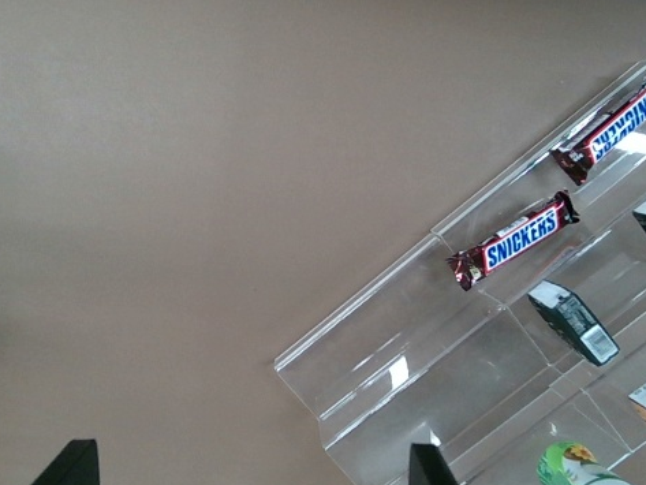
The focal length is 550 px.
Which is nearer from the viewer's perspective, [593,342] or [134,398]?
[593,342]

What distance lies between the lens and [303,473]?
62.2cm

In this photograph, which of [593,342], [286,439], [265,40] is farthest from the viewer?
[286,439]

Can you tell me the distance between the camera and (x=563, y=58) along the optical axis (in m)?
0.584

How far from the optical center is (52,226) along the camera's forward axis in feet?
1.913

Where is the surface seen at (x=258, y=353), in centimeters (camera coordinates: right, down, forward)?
(-7.2, 12.5, 60.5)

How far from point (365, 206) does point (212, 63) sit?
22.1 cm

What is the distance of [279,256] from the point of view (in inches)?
23.46

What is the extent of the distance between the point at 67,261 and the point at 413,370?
398 mm

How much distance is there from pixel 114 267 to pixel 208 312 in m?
0.115

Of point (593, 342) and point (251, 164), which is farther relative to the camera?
point (251, 164)

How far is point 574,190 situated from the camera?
0.585 m

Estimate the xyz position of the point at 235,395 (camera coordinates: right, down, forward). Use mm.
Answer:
(-100, 175, 609)

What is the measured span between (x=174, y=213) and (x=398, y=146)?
0.253m

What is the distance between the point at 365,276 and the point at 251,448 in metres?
0.239

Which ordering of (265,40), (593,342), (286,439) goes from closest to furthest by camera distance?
(593,342) < (265,40) < (286,439)

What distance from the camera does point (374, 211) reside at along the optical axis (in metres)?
0.595

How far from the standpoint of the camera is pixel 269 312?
0.602 meters

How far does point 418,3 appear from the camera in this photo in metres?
0.570

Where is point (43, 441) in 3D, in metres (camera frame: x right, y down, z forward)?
(-0.326, 0.233, 0.615)

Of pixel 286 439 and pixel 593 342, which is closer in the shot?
pixel 593 342

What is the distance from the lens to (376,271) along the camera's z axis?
1.975 feet

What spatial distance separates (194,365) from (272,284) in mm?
128
